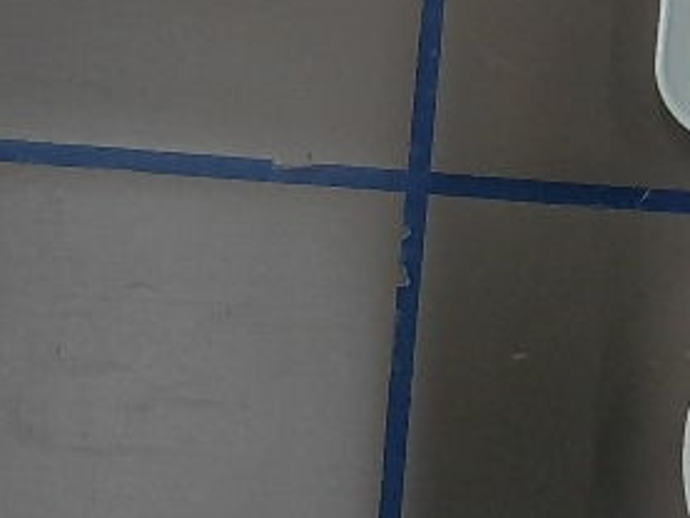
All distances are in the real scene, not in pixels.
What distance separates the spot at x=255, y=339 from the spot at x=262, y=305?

approx 1.6 cm

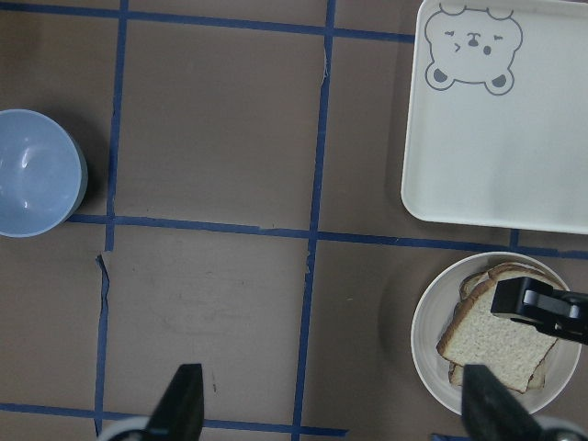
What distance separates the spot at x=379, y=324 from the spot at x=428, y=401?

approx 11.3 cm

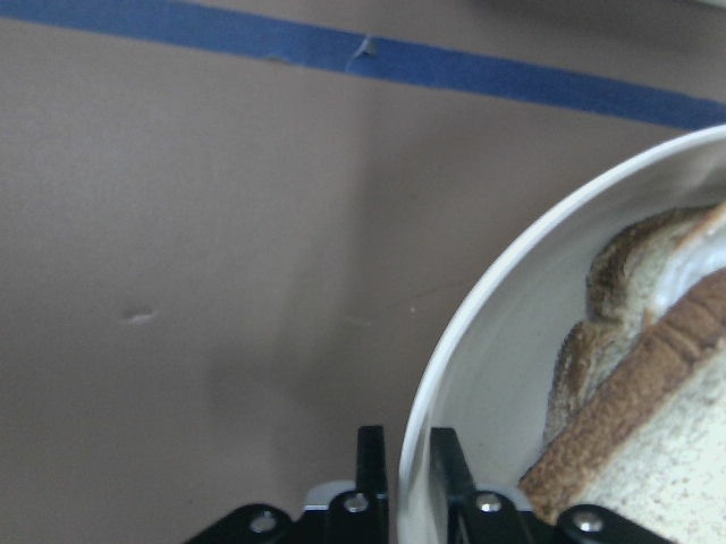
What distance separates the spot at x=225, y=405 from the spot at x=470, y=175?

approx 9.5 cm

